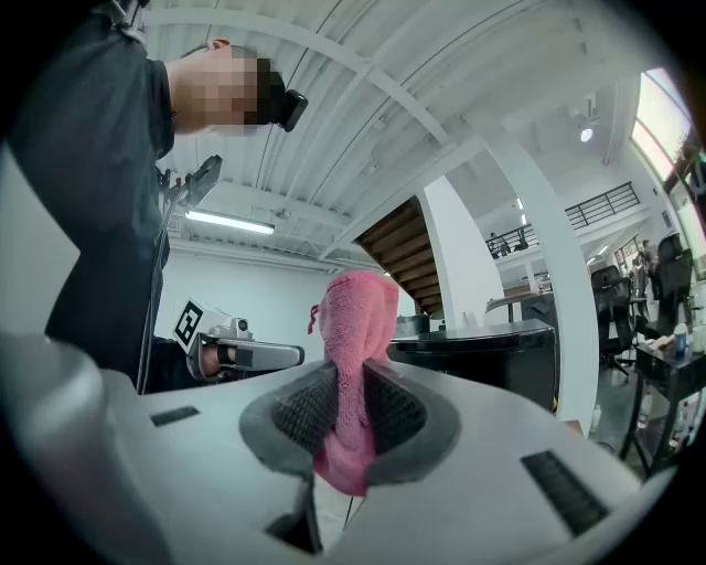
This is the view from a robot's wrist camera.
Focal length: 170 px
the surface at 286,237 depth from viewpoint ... 284 centimeters
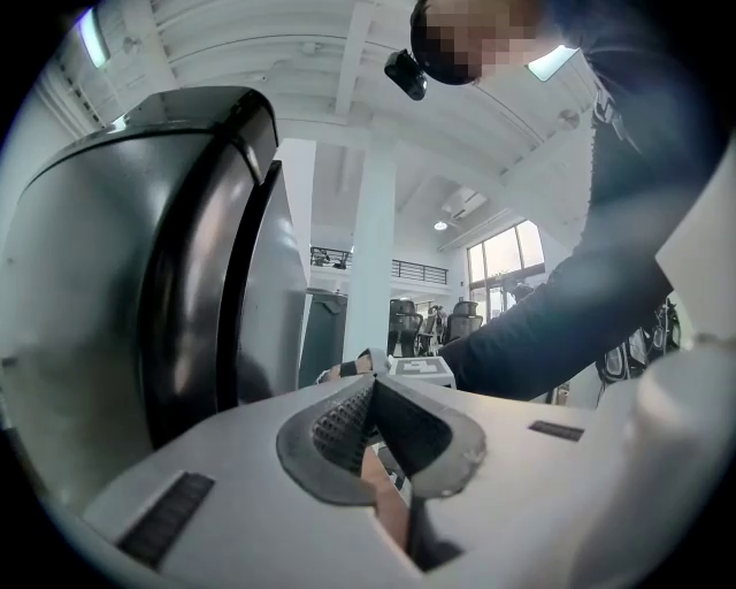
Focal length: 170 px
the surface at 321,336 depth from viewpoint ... 123 centimeters
